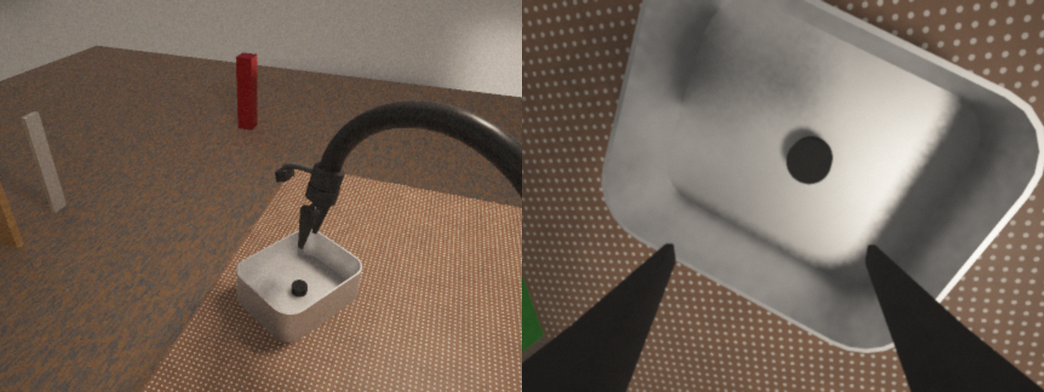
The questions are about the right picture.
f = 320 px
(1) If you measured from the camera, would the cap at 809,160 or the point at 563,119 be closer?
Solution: The cap at 809,160
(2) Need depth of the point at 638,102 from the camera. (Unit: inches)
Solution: 8.9 in
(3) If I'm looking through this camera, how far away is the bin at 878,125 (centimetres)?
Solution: 26.1 cm
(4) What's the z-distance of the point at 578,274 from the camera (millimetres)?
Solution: 384 mm
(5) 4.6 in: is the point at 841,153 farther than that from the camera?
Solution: Yes
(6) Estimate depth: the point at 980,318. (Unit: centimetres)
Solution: 29.8 cm
